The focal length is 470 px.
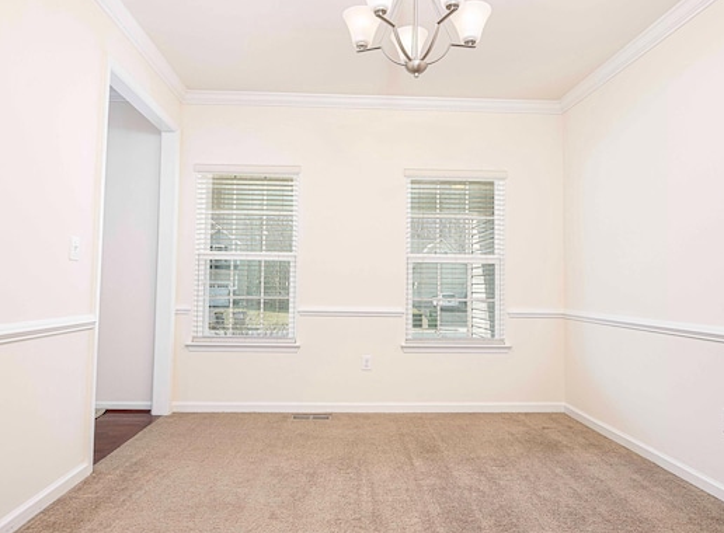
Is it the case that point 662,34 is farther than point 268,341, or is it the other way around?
point 268,341

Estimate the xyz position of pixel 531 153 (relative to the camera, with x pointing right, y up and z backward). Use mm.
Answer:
(1490, 995, -4199)

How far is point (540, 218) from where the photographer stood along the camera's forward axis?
417cm

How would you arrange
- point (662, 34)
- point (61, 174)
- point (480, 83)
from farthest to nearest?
point (480, 83), point (662, 34), point (61, 174)

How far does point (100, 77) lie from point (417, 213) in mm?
2551

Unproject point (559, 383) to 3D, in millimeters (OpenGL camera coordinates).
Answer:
(1705, -1014, -4110)

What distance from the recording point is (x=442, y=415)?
12.9 feet

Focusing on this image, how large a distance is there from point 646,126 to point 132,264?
404cm

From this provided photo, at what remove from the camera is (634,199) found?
3.17m

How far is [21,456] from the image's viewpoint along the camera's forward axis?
2.03 m

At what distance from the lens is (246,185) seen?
414cm

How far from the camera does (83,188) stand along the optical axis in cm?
251

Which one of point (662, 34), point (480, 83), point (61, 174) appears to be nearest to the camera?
point (61, 174)

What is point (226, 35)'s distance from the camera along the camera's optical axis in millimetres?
3121

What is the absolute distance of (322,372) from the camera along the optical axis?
13.2 ft

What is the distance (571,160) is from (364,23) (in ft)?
8.49

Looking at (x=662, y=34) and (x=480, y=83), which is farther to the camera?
(x=480, y=83)

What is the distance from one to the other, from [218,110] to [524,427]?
11.8ft

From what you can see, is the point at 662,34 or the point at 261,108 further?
the point at 261,108

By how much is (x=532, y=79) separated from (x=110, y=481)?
3.94 meters

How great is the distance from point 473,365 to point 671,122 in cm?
229

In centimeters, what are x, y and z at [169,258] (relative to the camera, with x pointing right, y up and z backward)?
(-160, 6, -393)

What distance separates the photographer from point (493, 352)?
4096 millimetres
